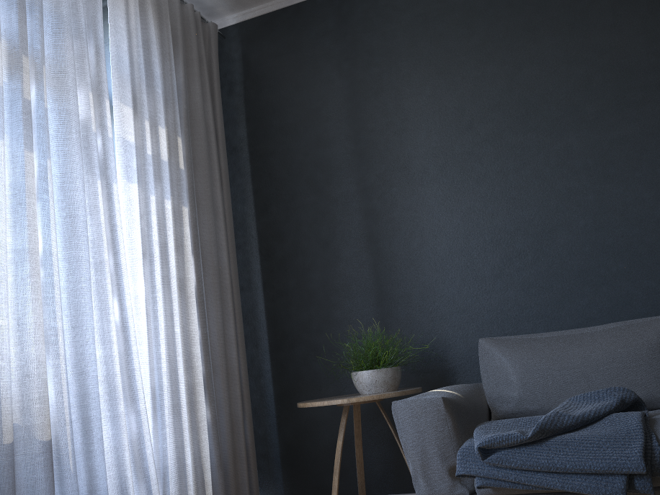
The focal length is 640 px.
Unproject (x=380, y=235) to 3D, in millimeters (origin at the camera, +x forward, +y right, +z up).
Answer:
(3495, 274, 63)

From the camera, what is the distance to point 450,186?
11.1 ft

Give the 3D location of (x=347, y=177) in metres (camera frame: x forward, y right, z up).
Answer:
(3.61, 0.10, 0.39)

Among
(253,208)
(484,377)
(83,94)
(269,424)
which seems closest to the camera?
(83,94)

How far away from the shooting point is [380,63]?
3645 mm

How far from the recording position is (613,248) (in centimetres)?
306

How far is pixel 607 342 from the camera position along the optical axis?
2682mm

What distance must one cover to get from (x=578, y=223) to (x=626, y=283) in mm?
364

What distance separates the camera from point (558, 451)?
214 centimetres

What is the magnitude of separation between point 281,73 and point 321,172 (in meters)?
0.69

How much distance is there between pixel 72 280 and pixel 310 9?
2353 mm

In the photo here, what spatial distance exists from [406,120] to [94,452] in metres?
2.30

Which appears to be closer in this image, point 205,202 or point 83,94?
point 83,94

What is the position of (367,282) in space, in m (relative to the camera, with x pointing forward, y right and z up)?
(3.48, 0.20, -0.19)

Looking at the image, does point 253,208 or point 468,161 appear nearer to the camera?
point 468,161

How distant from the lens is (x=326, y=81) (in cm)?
375

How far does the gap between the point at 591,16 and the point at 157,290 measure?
2.53 metres

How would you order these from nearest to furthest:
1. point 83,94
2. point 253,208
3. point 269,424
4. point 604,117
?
point 83,94 → point 604,117 → point 269,424 → point 253,208

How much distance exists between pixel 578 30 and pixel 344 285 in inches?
71.0

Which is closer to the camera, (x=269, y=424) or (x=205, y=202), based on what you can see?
(x=205, y=202)

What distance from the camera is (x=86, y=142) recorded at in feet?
8.11

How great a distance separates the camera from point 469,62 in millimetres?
3456

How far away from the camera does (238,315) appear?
333cm
